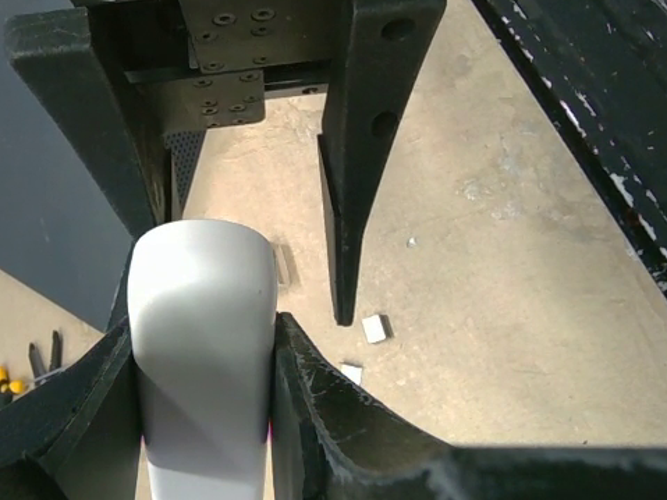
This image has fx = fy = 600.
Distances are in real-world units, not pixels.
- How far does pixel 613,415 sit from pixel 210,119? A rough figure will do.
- 23 centimetres
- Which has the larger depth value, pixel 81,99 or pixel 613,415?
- pixel 613,415
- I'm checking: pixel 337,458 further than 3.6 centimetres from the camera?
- yes
